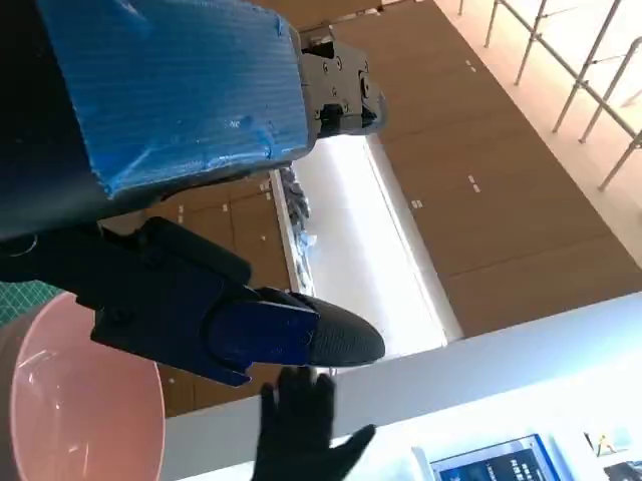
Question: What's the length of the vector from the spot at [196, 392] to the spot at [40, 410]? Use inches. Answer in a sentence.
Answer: The real-world distance between the spot at [196, 392] and the spot at [40, 410] is approximately 67.9 in.

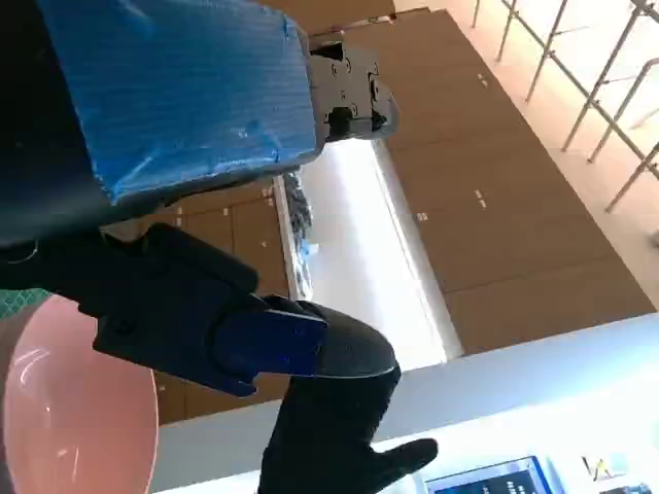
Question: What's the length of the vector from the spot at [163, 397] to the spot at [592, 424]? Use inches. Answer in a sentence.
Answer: The real-world distance between the spot at [163, 397] and the spot at [592, 424] is approximately 68.2 in.

